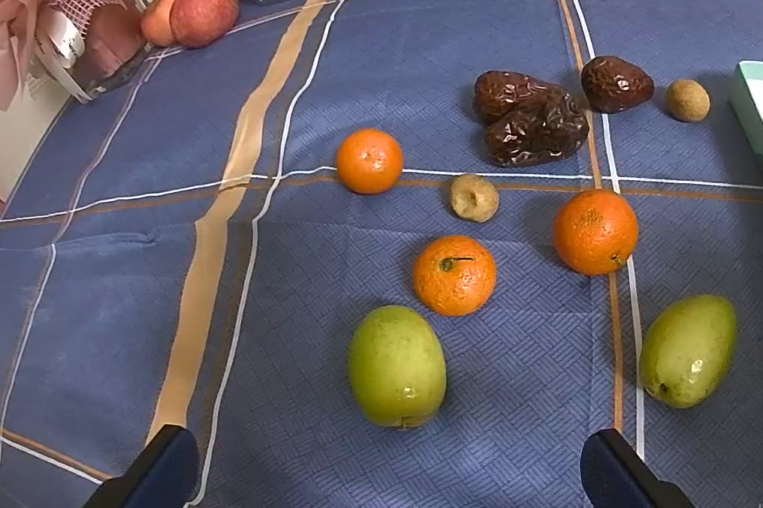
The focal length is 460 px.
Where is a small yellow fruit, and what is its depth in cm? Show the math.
Location: (471, 196)
Endpoints: (449, 191), (498, 203)
Apparent size = √((498 - 449)² + (203 - 191)²) = 50 px
True size ≈ 2.4 cm
Distance from the camera = focal length · true size / apparent size = 460 · 2.4 / 50 = 22.1 cm
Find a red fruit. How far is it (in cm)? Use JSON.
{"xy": [204, 10], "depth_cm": 37.2}
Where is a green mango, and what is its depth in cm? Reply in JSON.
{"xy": [692, 335], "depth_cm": 14.0}
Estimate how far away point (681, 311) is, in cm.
14.9
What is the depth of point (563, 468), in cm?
16.4
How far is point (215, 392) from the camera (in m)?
0.225
